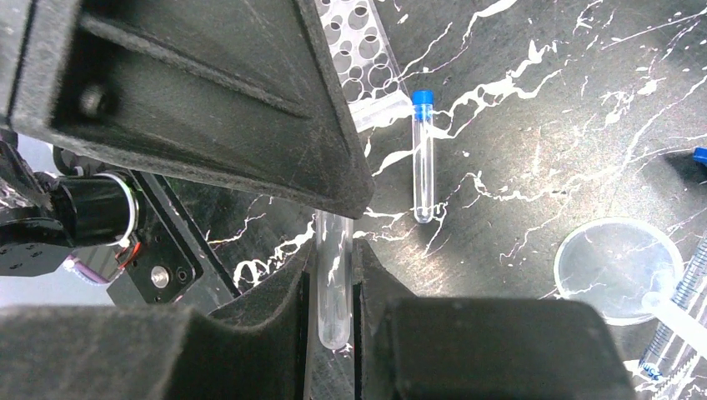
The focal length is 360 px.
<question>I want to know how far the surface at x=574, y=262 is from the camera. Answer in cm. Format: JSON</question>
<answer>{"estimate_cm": 21.6}</answer>
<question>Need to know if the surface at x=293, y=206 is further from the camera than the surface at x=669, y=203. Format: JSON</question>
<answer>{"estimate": true}</answer>
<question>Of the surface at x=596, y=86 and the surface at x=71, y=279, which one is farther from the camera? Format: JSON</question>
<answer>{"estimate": "surface at x=71, y=279"}</answer>
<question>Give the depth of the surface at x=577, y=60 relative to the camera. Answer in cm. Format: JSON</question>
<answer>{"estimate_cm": 20.6}</answer>
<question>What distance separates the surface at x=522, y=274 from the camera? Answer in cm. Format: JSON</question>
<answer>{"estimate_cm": 22.7}</answer>
